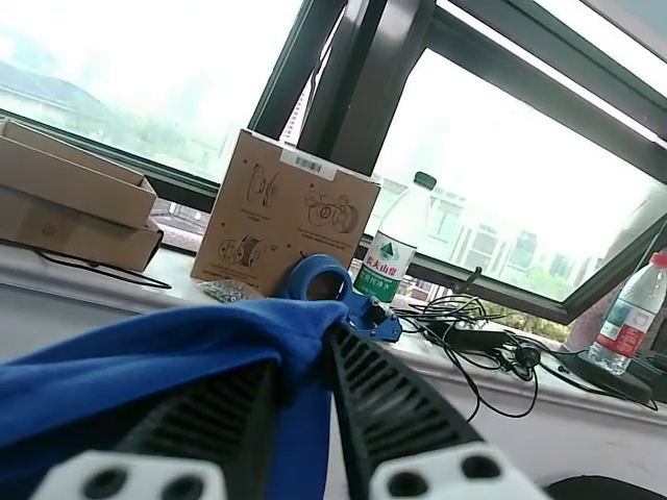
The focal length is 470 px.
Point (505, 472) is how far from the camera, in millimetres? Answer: 75
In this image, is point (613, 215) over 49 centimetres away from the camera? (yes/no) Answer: Yes
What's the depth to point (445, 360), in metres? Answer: 0.615
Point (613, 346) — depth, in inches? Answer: 32.4
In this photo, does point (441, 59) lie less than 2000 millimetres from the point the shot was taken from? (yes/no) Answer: Yes
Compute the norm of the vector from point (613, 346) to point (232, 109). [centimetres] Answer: 79.6
